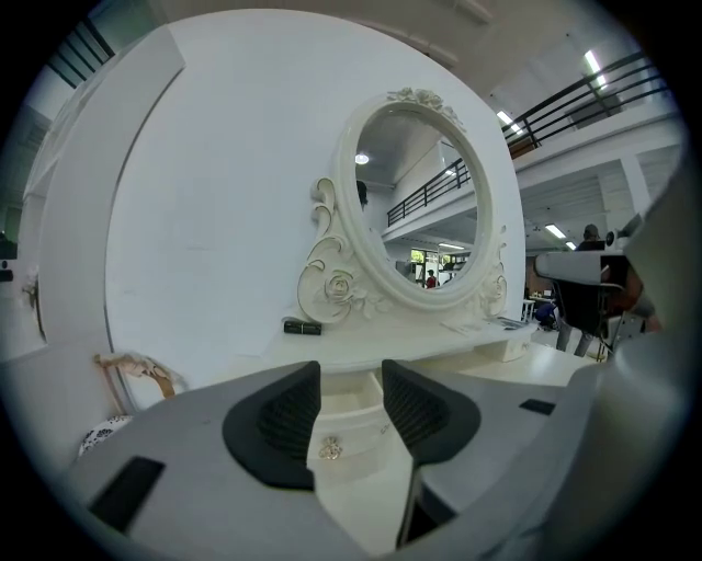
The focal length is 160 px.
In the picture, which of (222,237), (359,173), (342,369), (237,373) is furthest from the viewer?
(359,173)

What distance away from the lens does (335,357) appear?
232mm

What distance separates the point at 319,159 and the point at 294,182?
3.43 inches

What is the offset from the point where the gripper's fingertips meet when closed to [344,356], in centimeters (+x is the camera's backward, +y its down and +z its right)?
(-12.8, 6.7, -1.5)

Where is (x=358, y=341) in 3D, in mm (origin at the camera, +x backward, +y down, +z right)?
(-320, 128, 17)

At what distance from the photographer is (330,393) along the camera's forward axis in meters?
0.240

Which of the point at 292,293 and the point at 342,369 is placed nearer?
the point at 342,369

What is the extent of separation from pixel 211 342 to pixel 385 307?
42.6cm

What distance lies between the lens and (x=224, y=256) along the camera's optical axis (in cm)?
31.7

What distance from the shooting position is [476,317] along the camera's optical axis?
1.387ft

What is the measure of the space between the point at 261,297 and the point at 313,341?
15.5 centimetres

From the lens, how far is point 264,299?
1.112 feet

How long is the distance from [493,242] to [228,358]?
31.64 inches

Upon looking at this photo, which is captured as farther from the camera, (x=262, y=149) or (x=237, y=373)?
(x=262, y=149)

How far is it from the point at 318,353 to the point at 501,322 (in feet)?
1.734

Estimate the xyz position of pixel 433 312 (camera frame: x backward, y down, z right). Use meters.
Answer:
(-0.390, 0.089, 0.214)

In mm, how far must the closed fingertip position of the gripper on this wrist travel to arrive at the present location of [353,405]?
196

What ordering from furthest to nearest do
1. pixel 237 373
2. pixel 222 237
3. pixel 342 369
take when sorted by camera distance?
pixel 222 237, pixel 237 373, pixel 342 369

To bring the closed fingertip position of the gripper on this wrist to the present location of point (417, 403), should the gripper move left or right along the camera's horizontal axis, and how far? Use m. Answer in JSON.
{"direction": "right", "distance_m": 0.023}

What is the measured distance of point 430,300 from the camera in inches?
14.58

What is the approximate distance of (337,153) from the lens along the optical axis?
1.037 ft

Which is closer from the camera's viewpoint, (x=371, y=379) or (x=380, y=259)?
(x=371, y=379)

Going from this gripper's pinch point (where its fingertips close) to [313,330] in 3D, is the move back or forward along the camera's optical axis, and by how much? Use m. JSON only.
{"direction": "forward", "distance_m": 0.199}

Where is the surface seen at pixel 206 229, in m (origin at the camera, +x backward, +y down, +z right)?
(-0.305, -0.113, -0.332)

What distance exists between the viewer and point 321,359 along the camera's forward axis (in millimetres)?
219

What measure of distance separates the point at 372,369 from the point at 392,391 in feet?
0.520

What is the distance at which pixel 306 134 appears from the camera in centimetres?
33.6
